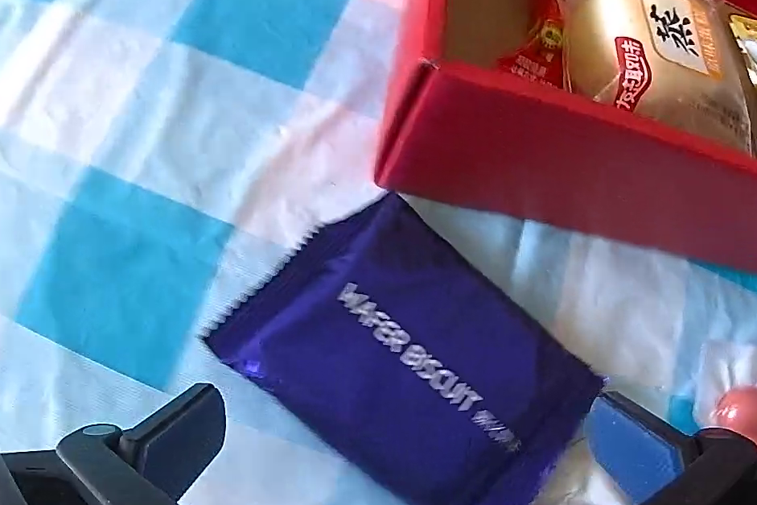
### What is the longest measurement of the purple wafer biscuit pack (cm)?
About 10.2 centimetres

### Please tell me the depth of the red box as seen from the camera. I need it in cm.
About 15.9 centimetres

